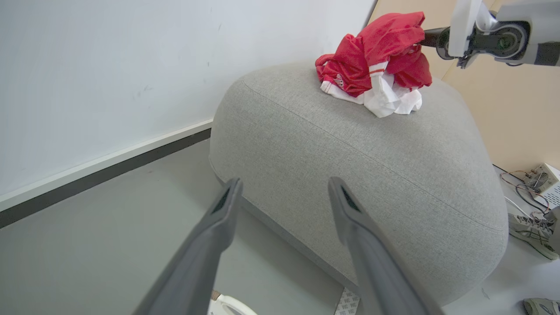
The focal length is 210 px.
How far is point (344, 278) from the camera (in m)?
0.42
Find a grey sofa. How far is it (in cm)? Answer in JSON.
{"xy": [350, 144], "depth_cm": 33.5}
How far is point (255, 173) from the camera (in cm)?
42.1
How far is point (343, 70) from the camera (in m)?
0.38
